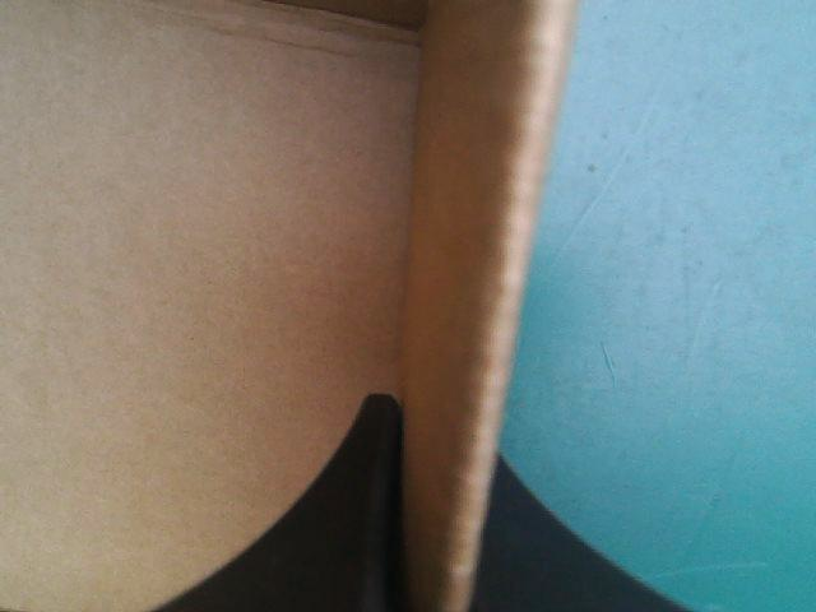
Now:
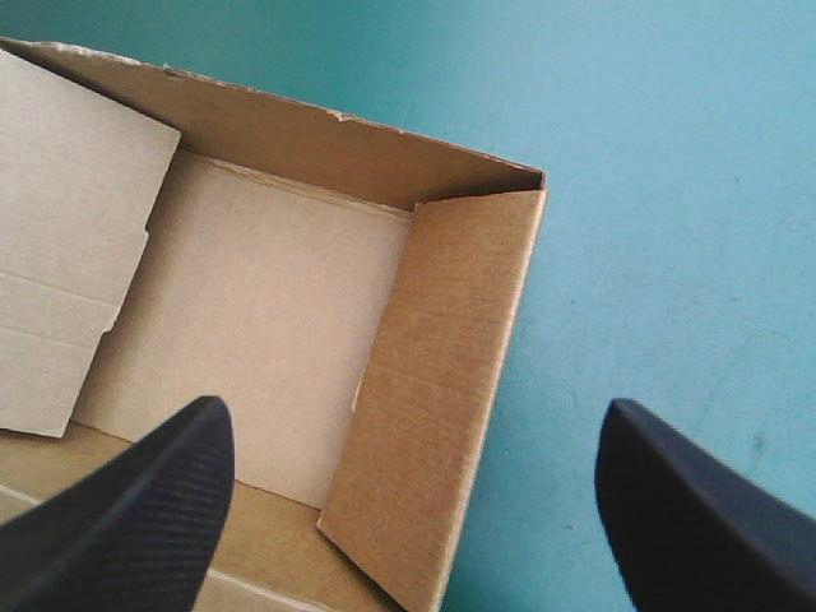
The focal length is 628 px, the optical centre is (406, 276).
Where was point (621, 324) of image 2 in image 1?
[694, 201]
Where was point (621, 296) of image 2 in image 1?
[694, 142]
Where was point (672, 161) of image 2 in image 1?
out of view
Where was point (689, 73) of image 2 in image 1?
out of view
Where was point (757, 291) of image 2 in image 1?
out of view
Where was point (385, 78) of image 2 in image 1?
out of view
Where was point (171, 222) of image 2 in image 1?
out of view
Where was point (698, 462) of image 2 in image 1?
on the gripper
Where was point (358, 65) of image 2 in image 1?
out of view
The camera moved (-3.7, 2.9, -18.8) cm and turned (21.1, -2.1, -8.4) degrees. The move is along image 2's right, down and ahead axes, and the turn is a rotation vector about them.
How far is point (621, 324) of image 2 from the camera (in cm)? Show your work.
Same point in image 1: (694, 201)
Lens distortion: small
With the camera's turn undone = (694, 201) rotated by (-21.1, 2.1, 8.4) degrees = (725, 484)
Disparity in y = 484 - 324 = 160 px
Pixels from centre = 484 - 276 = 208 px
Depth = (focal length × move down - pixels from centre × move ahead) / disparity = (628 × 2.9 - 208 × (-18.8)) / 160 = (1821.2 - (-3910.4)) / 160 = 5731.6 / 160 = 35.8 cm
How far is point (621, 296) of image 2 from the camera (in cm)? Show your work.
Same point in image 1: (694, 142)
Lens distortion: small
With the camera's turn undone = (694, 142) rotated by (-21.1, 2.1, 8.4) degrees = (723, 421)
Disparity in y = 421 - 296 = 125 px
Pixels from centre = 421 - 276 = 145 px
Depth = (focal length × move down - pixels from centre × move ahead) / disparity = (628 × 2.9 - 145 × (-18.8)) / 125 = (1821.2 - (-2726)) / 125 = 4547.2 / 125 = 36.4 cm
